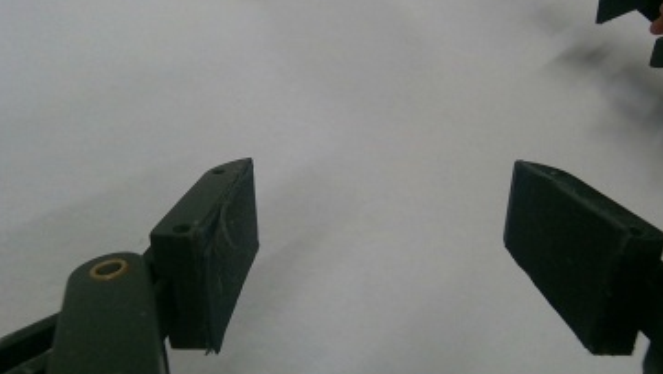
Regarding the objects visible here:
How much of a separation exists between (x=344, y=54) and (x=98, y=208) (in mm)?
148

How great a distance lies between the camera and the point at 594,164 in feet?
0.878

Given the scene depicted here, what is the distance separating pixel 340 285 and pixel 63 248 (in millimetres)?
95

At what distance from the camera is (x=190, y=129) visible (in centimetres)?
16.5

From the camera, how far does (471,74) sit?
0.866 ft

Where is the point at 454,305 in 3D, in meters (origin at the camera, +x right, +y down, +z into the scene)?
(0.054, 0.051, 0.172)

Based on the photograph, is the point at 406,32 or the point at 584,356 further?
the point at 406,32

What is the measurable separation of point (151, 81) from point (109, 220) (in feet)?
0.213

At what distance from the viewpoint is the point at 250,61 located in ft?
0.642

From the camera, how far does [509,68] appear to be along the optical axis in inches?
11.28

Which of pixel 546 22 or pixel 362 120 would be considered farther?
pixel 546 22

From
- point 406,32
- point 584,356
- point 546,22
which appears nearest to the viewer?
point 584,356

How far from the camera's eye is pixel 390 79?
229 mm

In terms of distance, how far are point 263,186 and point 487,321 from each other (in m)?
0.114

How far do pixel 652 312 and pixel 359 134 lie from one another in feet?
0.481

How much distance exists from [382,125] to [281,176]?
6.7cm

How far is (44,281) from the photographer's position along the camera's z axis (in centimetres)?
12.2

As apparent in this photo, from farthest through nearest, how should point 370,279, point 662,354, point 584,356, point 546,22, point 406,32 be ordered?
point 546,22 → point 406,32 → point 584,356 → point 370,279 → point 662,354

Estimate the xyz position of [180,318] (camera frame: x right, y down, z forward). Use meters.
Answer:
(-0.027, 0.024, 0.073)

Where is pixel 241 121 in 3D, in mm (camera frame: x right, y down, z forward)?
(-40, -29, 177)

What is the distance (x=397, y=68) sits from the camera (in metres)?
0.237

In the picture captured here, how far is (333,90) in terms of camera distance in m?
0.207

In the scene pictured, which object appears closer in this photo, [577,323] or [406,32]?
[577,323]
